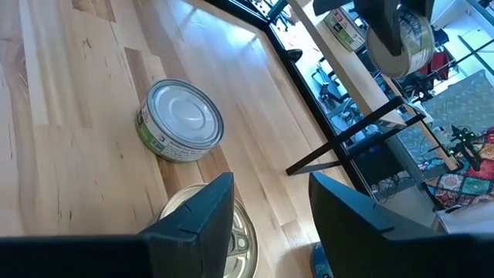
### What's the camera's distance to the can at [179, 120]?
Around 24.1 centimeters.

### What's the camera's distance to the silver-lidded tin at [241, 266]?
Around 18.8 centimeters.

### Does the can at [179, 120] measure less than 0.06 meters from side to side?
No.

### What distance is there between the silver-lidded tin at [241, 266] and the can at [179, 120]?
Around 14.0 centimeters.

